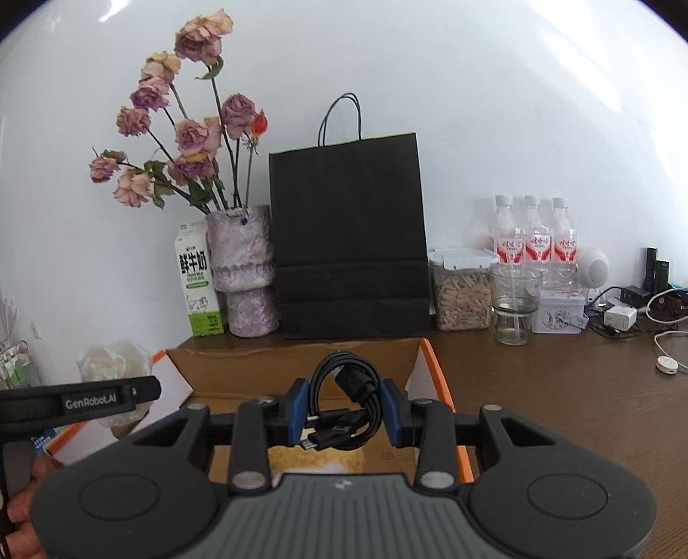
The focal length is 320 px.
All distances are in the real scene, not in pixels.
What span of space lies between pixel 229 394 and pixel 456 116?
0.598 meters

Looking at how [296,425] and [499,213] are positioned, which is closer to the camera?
[296,425]

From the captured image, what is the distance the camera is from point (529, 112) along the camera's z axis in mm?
458

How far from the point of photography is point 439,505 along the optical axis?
47 mm

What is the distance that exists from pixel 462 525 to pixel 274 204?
0.530 metres

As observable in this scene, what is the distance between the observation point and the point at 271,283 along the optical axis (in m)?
0.577

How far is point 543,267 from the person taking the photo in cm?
50.7

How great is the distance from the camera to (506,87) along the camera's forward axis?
0.451m

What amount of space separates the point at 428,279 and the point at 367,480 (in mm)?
459

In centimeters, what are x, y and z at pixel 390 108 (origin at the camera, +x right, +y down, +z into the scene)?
(8.4, -37.9, 51.0)

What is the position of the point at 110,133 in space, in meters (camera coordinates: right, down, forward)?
(-0.652, -0.493, 0.606)

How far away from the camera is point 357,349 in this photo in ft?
1.131

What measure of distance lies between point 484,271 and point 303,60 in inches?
21.16

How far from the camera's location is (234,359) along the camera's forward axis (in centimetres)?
35.9

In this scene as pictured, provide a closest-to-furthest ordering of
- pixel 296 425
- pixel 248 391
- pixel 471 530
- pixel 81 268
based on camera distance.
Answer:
1. pixel 471 530
2. pixel 296 425
3. pixel 248 391
4. pixel 81 268

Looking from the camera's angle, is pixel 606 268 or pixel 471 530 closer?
pixel 471 530

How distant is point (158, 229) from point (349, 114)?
1.715 ft

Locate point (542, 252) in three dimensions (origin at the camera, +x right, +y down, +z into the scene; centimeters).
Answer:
(36.0, -10.6, 49.9)

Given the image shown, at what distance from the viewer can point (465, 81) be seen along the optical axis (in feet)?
1.522

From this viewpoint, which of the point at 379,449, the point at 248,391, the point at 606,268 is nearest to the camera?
the point at 379,449

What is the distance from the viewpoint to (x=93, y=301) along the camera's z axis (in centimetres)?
80.0

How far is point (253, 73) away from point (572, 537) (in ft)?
2.486

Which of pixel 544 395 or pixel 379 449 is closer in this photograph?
pixel 379 449
